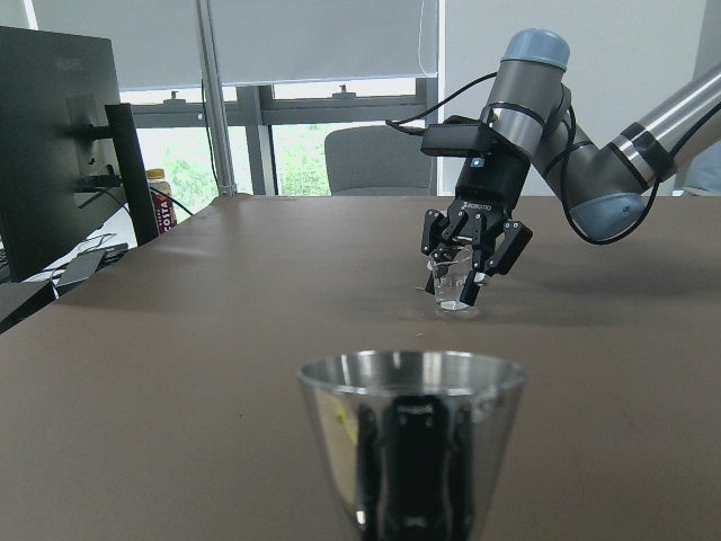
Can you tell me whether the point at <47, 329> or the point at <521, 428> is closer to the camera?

point at <521, 428>

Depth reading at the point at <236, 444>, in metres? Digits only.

0.421

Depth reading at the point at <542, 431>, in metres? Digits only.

0.421

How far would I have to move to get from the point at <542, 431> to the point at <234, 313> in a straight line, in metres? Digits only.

0.380

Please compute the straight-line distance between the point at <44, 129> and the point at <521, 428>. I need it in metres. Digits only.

0.736

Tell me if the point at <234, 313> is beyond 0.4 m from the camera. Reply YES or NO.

YES

